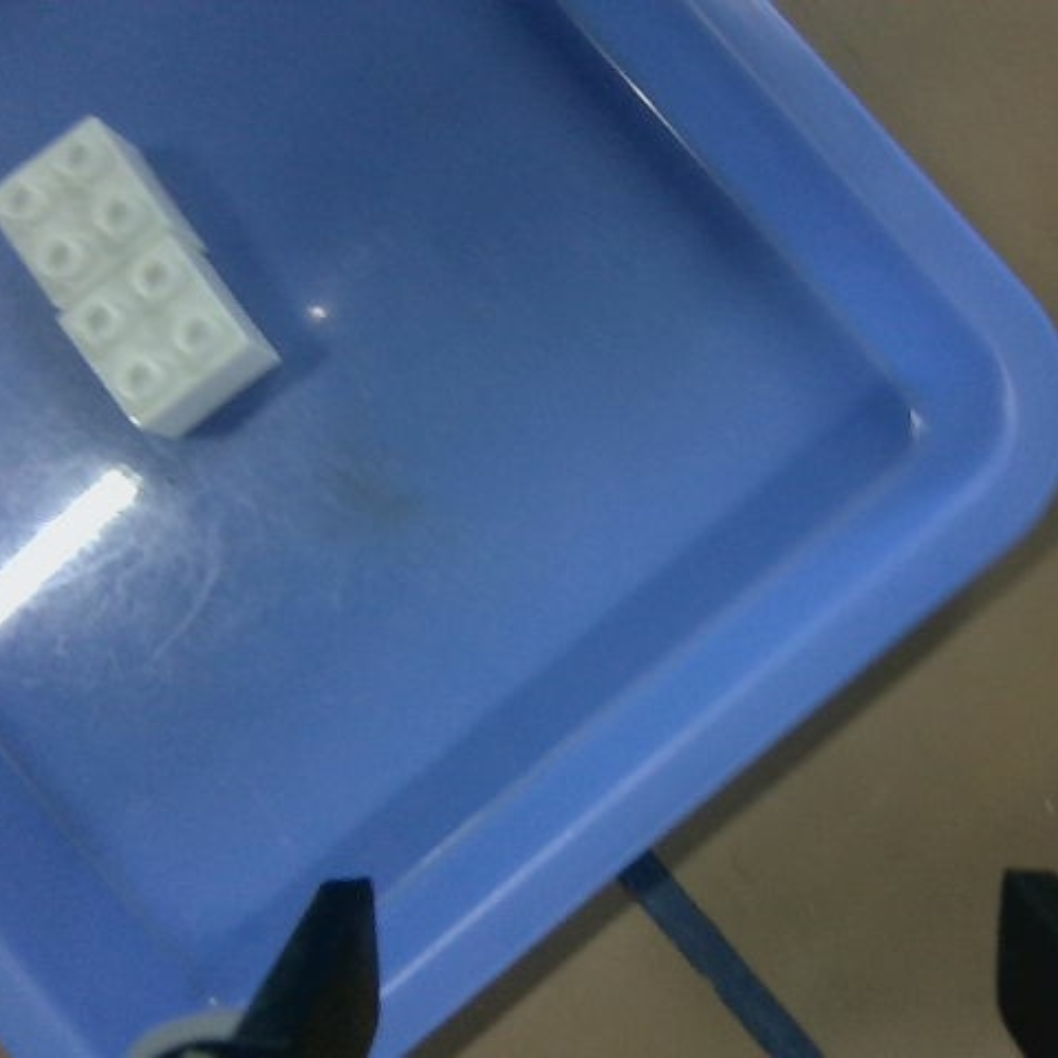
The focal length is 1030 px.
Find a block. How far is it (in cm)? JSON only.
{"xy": [168, 340], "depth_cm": 22.5}
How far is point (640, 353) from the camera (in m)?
0.241
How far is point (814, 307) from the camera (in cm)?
23.8
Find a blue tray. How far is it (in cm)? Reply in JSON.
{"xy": [657, 402], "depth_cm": 24.0}
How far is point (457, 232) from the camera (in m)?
0.244
